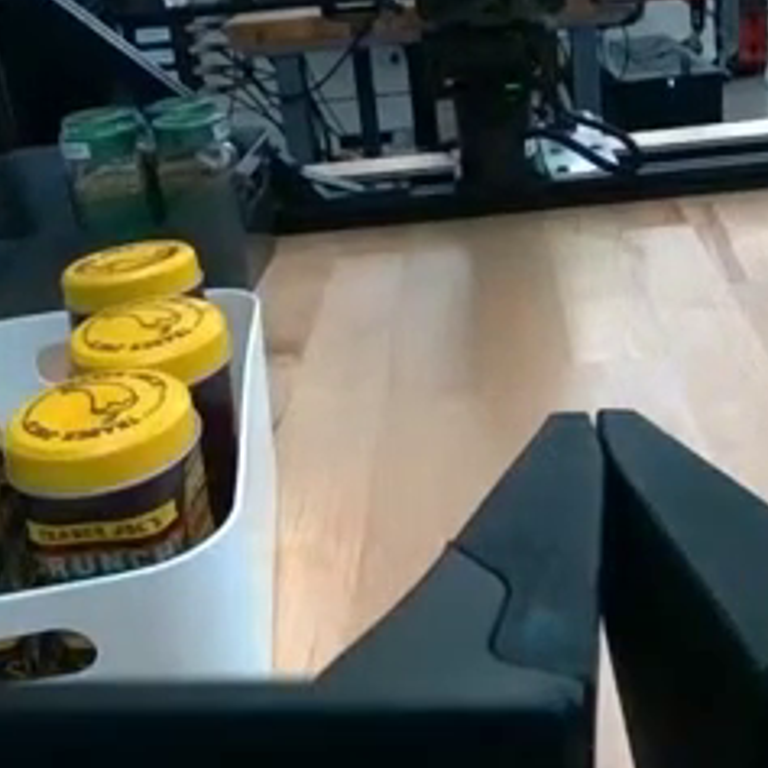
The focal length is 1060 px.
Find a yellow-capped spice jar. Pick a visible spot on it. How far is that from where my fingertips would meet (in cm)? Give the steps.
Where the fingertips would meet: at (576, 468), depth ≈ 10.9 cm
Yellow-capped spice jar: at (131, 273), depth ≈ 37.0 cm
Forward = object depth - fingertip depth = 37.0 - 10.9 = 26.1 cm
Right of the fingertips ≈ -13.1 cm
Down from the fingertips ≈ -2.4 cm
Distance = √(forward² + right² + down²) = √(26.1² + (-13.1)² + (-2.4)²) = 29.3 cm
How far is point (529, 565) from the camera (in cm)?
7.2
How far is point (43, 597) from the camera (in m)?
0.263
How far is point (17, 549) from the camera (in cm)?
29.3
